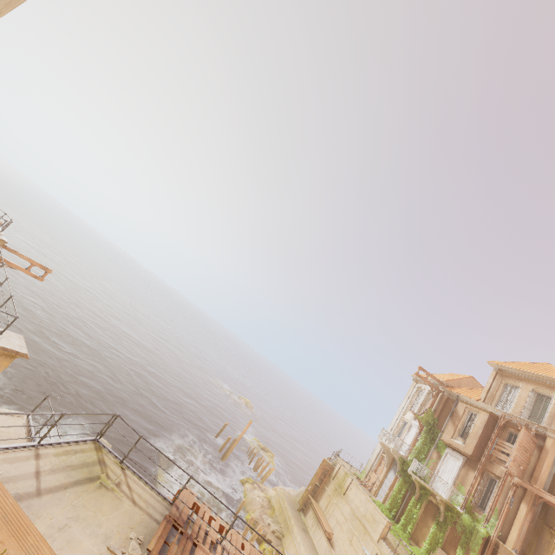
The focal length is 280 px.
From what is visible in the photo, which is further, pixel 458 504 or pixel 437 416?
pixel 437 416

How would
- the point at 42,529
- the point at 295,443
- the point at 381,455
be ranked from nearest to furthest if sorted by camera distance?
1. the point at 42,529
2. the point at 381,455
3. the point at 295,443

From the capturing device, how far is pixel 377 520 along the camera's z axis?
19781mm

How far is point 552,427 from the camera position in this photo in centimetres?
1994

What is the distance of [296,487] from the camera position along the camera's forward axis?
43.7 m

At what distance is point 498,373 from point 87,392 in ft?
129

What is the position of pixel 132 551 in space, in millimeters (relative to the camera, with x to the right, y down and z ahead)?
(-3576, 6757, 6832)

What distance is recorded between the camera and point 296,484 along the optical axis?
4512cm

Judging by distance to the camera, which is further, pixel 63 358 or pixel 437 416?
pixel 63 358

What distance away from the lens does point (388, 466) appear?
28031 millimetres

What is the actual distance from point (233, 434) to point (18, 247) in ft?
197

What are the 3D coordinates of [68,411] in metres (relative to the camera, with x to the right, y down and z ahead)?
(-17.57, 11.29, 23.38)

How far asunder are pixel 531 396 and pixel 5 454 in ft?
104

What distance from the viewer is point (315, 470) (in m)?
61.4

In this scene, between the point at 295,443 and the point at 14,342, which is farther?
the point at 295,443

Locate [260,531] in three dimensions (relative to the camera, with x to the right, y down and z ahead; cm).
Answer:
(-126, 1894, 2072)

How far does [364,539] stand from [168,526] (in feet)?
60.6

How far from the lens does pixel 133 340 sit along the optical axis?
56.1 m

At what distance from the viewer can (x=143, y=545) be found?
7242 mm

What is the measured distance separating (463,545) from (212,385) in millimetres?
56913

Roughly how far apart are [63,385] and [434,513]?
112ft

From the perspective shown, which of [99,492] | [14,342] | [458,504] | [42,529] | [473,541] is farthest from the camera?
[458,504]

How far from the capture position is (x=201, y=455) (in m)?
31.0
